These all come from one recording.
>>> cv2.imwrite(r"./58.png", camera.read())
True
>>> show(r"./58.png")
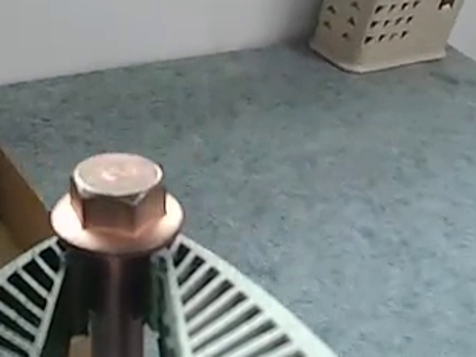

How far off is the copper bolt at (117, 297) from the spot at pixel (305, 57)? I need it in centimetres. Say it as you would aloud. sixty centimetres
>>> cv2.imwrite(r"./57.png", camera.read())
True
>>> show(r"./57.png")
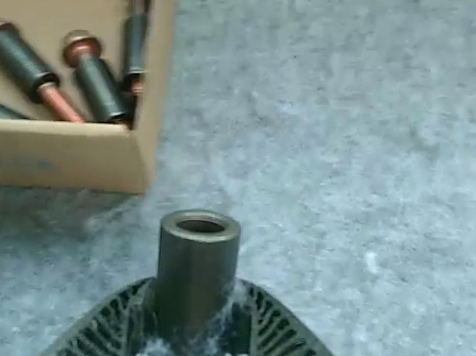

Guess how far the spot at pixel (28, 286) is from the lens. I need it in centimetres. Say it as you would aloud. nineteen centimetres
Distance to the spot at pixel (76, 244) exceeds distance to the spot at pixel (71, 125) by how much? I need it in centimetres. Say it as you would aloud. three centimetres
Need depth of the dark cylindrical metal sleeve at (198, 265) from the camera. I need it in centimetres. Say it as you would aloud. ten centimetres
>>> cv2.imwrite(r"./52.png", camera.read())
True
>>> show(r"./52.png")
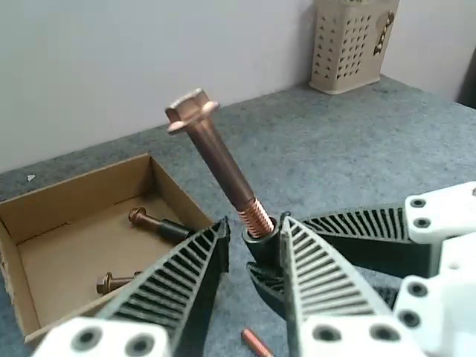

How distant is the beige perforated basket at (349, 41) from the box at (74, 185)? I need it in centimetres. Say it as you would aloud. fifty centimetres
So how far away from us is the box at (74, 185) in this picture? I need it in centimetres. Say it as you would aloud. thirty-four centimetres
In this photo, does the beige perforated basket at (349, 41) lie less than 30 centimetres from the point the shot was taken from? no
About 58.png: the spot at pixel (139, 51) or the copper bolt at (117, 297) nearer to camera the copper bolt at (117, 297)
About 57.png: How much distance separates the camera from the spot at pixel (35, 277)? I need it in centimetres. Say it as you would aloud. nineteen centimetres
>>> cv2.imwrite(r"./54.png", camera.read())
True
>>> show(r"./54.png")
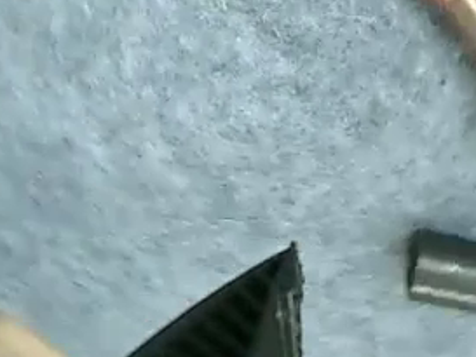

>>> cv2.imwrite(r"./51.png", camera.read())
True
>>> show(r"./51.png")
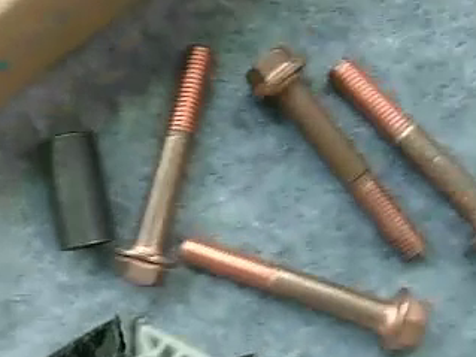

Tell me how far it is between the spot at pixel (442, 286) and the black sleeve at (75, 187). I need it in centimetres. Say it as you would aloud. eleven centimetres
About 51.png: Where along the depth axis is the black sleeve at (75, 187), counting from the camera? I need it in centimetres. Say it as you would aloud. twenty centimetres
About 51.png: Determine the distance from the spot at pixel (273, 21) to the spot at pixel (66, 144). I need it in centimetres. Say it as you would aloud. eight centimetres
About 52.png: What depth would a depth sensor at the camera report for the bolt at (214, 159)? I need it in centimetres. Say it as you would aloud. twelve centimetres
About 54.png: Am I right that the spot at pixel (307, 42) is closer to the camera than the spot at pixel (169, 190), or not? yes
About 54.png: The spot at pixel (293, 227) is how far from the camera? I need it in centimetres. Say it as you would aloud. twenty centimetres
